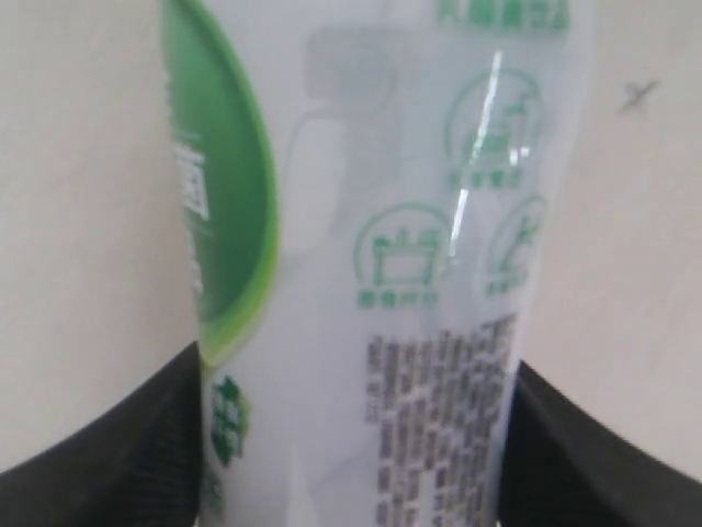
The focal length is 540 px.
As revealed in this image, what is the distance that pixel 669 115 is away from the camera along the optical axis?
126mm

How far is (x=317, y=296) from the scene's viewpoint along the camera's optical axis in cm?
6.9

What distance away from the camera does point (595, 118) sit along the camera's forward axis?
0.126 metres

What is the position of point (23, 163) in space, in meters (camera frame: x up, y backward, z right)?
(0.018, -0.132, -0.079)

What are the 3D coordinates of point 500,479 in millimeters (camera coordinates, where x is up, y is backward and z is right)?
(-45, -101, 28)

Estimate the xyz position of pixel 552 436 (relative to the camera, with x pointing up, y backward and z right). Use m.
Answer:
(-0.029, -0.081, 0.030)

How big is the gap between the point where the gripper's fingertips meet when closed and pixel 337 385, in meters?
0.048

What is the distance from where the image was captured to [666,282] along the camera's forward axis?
0.141m

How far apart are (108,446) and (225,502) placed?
0.067 ft

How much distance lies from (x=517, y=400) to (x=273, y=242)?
0.054 meters

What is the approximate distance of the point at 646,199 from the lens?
0.436 feet

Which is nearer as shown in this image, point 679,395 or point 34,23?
point 34,23

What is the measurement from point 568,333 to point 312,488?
95mm

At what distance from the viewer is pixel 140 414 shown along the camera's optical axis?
8.4 centimetres

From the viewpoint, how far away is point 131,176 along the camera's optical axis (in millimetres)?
133

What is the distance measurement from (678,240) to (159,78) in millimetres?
132

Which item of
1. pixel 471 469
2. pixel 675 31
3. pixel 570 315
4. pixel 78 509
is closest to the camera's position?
pixel 78 509

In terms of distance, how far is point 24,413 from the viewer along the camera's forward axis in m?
0.158

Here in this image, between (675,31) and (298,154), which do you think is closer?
(298,154)

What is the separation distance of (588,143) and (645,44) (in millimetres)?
24

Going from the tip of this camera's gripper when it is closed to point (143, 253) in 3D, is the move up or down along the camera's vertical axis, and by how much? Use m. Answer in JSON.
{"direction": "up", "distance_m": 0.028}

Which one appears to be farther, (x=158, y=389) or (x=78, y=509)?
(x=158, y=389)

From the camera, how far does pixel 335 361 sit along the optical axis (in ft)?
0.236

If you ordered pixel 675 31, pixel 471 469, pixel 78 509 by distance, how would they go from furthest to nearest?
pixel 675 31
pixel 471 469
pixel 78 509

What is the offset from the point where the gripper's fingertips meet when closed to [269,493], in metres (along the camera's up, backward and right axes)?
(-0.005, 0.040, -0.013)

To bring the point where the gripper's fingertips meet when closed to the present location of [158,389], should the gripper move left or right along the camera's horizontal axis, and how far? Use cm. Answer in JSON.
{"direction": "left", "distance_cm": 3.4}
